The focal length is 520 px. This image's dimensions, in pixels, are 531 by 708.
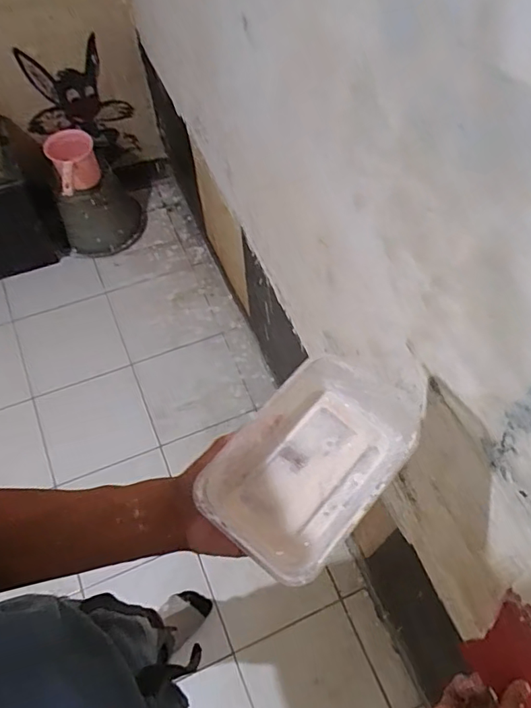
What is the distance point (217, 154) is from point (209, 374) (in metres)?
0.640

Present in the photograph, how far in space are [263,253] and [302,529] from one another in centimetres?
92.3

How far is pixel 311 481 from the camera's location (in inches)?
17.42

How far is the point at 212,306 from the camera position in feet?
5.714

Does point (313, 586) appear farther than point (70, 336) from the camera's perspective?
No

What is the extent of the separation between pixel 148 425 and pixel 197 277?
20.96 inches

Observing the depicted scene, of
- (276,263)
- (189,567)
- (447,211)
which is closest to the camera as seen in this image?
(447,211)

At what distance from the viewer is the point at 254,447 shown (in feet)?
1.457

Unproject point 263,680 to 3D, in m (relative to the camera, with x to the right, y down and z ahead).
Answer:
(-0.004, 0.807, 1.229)

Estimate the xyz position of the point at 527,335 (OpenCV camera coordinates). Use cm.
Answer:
(22.1, -1.5, 42.3)

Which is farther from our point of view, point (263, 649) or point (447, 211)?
point (263, 649)

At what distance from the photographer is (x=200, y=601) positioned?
1303mm

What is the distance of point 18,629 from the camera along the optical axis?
39.6 cm

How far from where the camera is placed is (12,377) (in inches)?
64.35

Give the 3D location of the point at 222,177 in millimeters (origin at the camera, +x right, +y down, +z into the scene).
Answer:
(-97, -420, 1321)

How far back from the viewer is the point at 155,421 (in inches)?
61.63

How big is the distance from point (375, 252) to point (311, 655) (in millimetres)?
1080

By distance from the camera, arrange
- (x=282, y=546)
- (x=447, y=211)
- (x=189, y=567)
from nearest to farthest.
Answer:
1. (x=282, y=546)
2. (x=447, y=211)
3. (x=189, y=567)

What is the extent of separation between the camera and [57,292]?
5.762ft

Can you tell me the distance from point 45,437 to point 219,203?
2.757 ft

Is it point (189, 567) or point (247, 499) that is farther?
point (189, 567)

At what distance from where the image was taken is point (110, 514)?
1.413 feet

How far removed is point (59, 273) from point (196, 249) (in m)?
0.449
